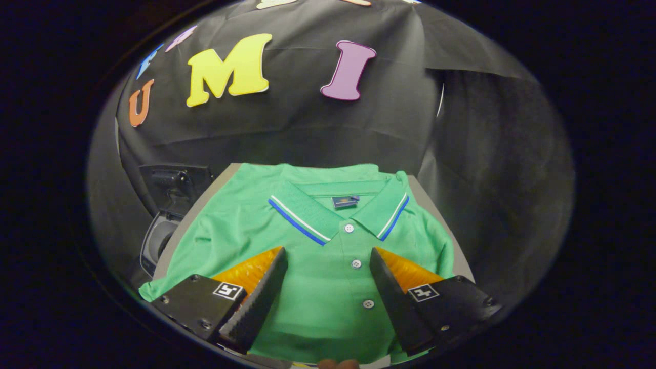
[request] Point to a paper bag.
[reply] not in frame
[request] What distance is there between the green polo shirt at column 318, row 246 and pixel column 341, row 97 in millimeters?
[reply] around 531 millimeters
